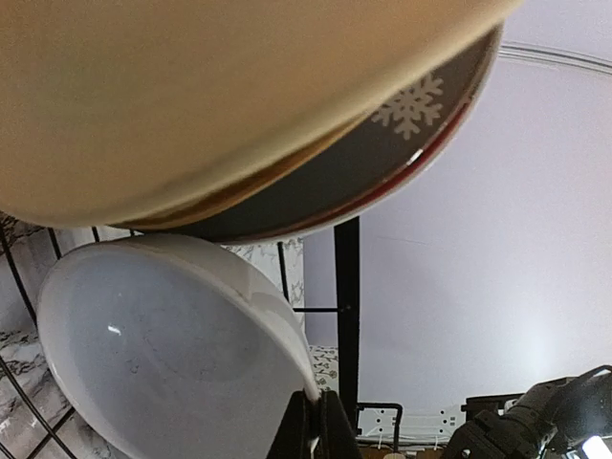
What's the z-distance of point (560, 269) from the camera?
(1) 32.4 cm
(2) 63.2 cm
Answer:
2
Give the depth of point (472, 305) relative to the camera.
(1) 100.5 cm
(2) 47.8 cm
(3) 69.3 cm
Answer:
3
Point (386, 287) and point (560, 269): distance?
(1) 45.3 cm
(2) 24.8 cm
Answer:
1
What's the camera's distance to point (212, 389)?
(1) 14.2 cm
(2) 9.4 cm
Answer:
1
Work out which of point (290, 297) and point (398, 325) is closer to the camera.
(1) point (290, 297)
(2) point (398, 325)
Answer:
1
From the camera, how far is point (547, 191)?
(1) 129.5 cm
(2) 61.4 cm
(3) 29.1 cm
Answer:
2
